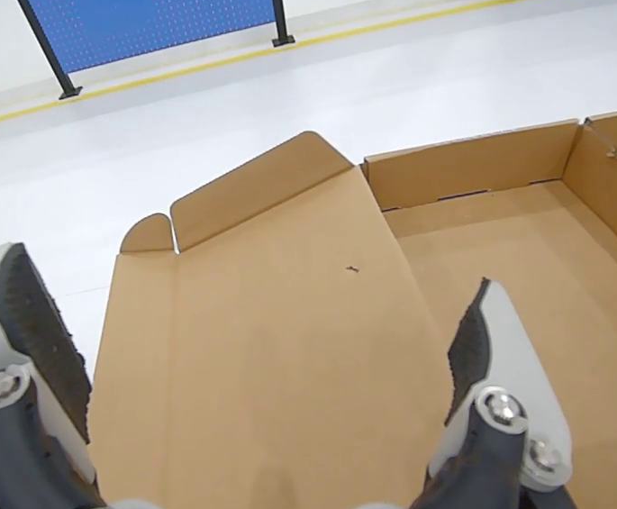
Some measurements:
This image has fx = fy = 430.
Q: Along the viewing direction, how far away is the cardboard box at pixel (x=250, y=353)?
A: 31.9 centimeters
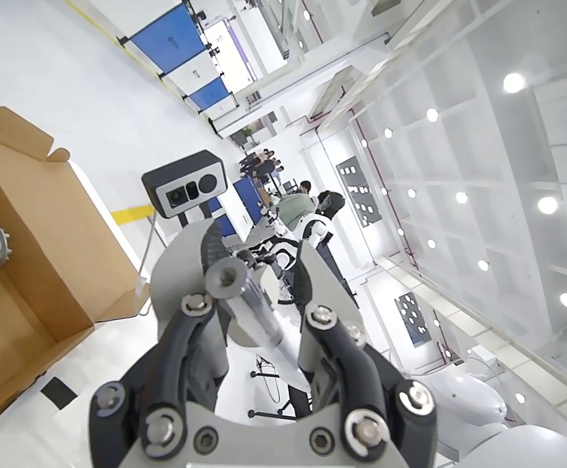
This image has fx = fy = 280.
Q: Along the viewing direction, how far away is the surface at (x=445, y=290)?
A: 618.3 centimeters
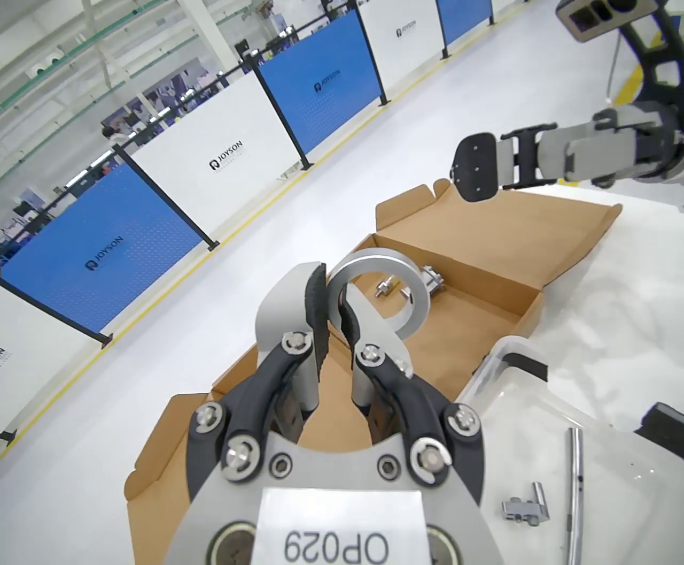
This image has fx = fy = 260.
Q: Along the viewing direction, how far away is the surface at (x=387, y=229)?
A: 53.7 centimeters
